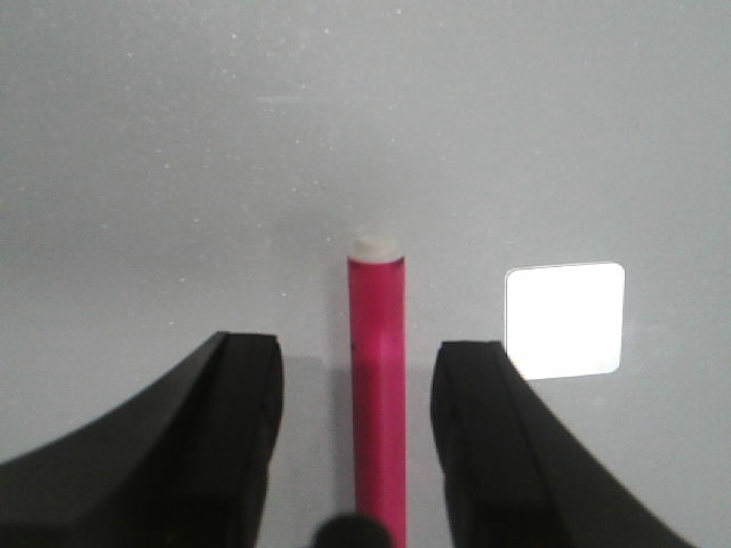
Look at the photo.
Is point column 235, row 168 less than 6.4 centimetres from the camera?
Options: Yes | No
No
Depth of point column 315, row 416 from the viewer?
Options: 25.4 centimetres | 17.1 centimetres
17.1 centimetres
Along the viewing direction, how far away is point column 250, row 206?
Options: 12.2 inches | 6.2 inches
6.2 inches
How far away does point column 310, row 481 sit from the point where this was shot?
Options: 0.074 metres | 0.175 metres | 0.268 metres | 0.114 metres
0.175 metres
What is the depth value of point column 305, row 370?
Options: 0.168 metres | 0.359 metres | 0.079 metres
0.168 metres
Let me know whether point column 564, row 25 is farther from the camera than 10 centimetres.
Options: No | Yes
Yes
